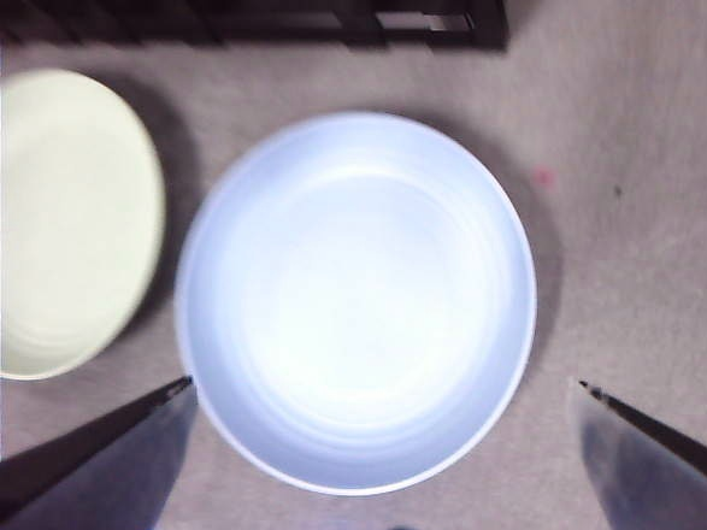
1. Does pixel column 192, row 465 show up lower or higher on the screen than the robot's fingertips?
lower
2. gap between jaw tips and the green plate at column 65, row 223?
13.1 inches
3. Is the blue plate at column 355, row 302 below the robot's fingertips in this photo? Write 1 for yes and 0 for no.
0
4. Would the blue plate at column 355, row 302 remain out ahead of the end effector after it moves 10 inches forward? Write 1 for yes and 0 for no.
0
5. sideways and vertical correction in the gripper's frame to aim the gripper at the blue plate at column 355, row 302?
left by 0.9 inches and down by 1.9 inches
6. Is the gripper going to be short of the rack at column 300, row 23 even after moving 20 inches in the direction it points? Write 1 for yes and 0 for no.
0
